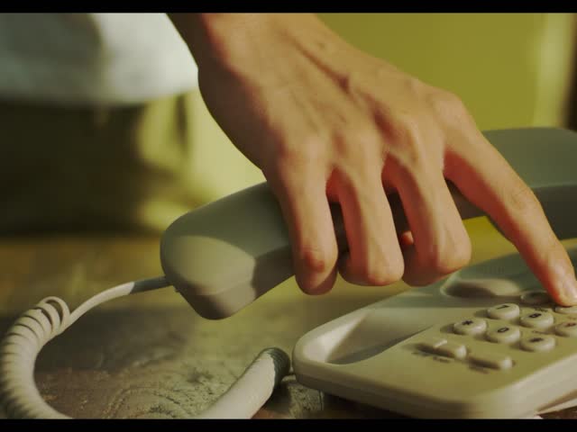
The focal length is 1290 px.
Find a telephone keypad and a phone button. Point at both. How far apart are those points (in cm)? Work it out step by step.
Telephone keypad: at (534, 326), depth ~ 51.3 cm
Phone button: at (444, 348), depth ~ 49.8 cm
Offset in the image plane ~ 3.7 cm
Depth offset = 51.3 - 49.8 = 1.5 cm
Total distance = sqrt(offset in the image plane**2 + depth offset**2) = sqrt(3.7**2 + 1.5**2) = 4.0 cm
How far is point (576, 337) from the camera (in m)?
0.50
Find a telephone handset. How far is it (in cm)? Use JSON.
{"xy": [261, 243], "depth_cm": 53.6}
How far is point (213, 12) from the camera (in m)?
0.59
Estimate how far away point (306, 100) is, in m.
0.56
